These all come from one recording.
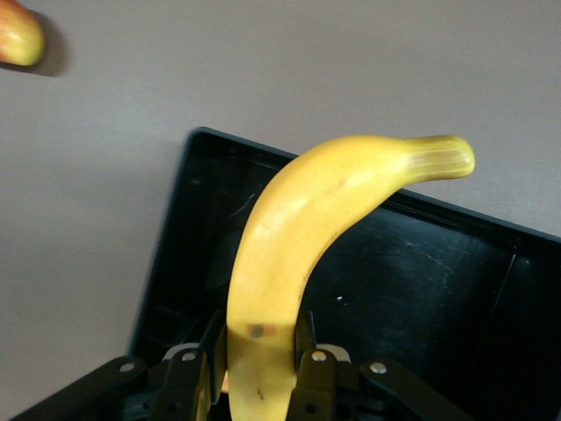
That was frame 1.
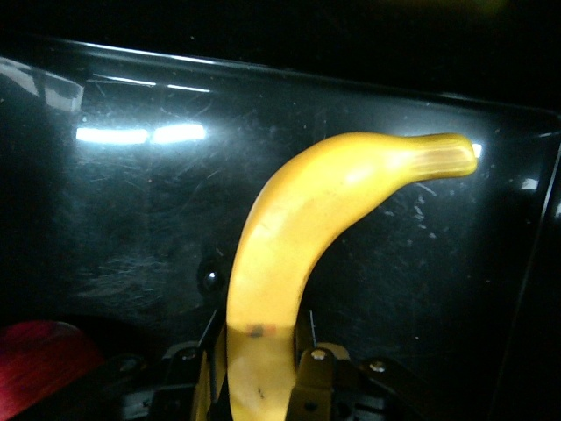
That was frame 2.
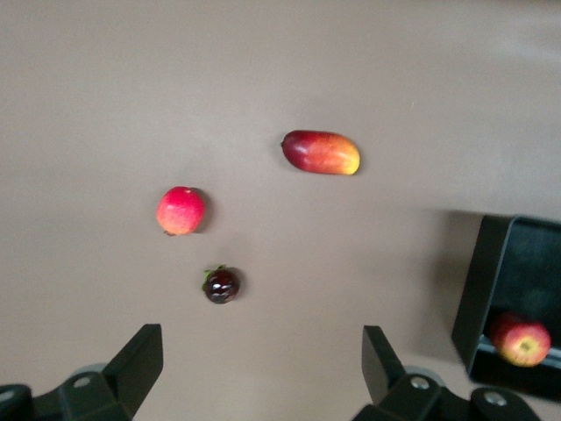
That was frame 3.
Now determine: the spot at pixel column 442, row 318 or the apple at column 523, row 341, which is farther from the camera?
The spot at pixel column 442, row 318.
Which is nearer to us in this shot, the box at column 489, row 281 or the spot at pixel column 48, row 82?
The box at column 489, row 281.
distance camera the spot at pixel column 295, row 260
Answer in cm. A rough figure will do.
59 centimetres.
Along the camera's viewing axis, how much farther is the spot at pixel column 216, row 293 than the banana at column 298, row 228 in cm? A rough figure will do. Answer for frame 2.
4 centimetres.
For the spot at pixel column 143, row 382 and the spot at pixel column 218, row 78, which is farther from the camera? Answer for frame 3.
The spot at pixel column 218, row 78.
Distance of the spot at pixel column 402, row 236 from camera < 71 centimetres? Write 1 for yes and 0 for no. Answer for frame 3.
1
